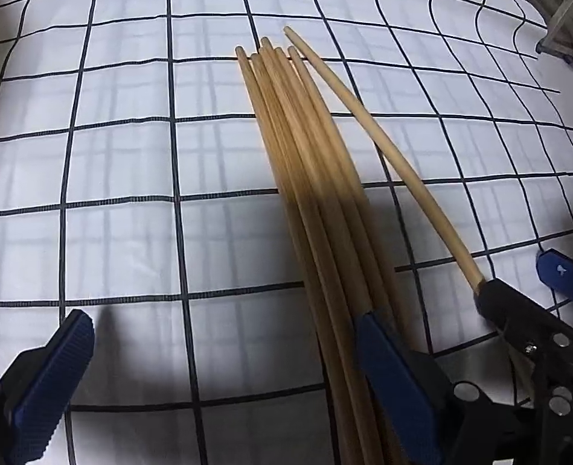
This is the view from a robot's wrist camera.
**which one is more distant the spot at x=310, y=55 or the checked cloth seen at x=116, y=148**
the spot at x=310, y=55

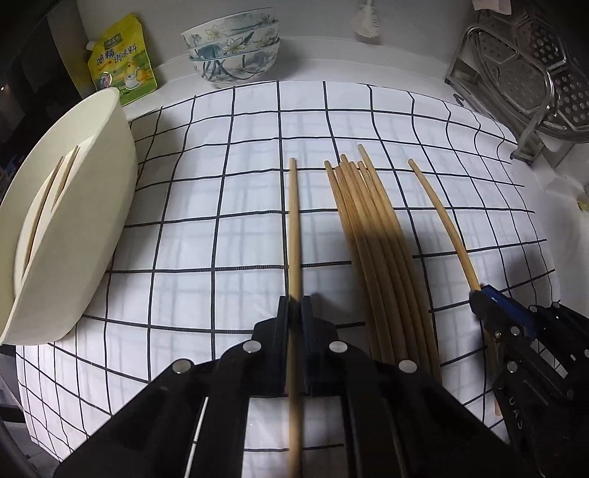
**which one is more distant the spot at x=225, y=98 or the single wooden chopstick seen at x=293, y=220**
the spot at x=225, y=98

